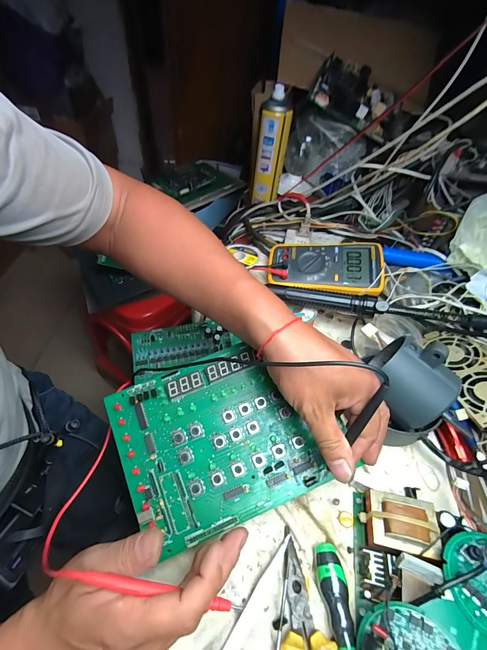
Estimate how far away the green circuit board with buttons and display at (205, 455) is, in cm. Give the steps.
Edges: (154, 330), (246, 522)
Physical span ≈ 21.6 cm
Span in the image = √((246 - 154)² + (522 - 330)²) = 213 px
Focal length ≈ 300 px
Depth = focal length · physical span / span in the image = 300 · 21.6 / 213 = 30.4 cm
